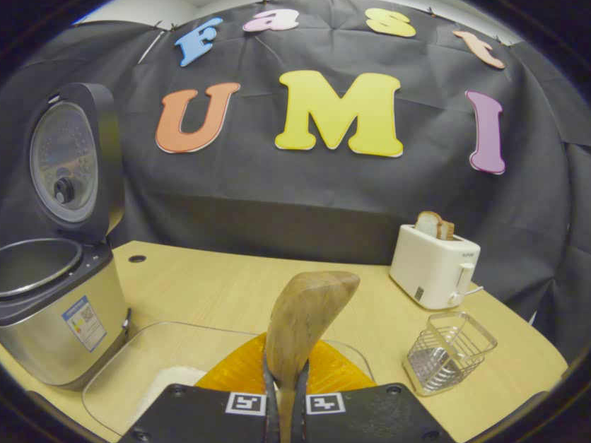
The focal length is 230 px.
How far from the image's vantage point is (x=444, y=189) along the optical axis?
567 millimetres

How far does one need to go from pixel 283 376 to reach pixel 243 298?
351 mm

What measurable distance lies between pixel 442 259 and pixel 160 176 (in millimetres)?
886

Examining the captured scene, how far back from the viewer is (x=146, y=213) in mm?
770

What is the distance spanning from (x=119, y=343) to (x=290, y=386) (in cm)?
29.2

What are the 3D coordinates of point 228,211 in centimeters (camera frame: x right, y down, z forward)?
(-20.5, -3.9, 70.5)

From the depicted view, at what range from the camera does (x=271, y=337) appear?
0.300ft

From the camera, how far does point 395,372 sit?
22.0cm

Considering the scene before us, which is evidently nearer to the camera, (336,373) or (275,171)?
(336,373)

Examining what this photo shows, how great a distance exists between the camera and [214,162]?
0.69 meters

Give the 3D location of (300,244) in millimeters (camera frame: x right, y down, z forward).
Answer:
(17, 74, 685)

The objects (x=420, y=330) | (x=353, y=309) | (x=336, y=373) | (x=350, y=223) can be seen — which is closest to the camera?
(x=336, y=373)

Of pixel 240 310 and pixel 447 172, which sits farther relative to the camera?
pixel 447 172

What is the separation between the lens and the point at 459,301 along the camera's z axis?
37.8 centimetres

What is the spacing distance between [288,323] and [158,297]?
39.6cm

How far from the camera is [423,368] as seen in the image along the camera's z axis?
0.19m

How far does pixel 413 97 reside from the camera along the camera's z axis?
1.791 feet

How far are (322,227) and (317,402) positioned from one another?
608mm

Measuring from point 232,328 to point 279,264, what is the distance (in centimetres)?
31.7

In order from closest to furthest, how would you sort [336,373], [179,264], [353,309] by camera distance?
[336,373], [353,309], [179,264]

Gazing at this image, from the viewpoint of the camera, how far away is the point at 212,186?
70.3 centimetres

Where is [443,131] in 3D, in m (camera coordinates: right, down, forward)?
(0.431, -0.312, 0.535)
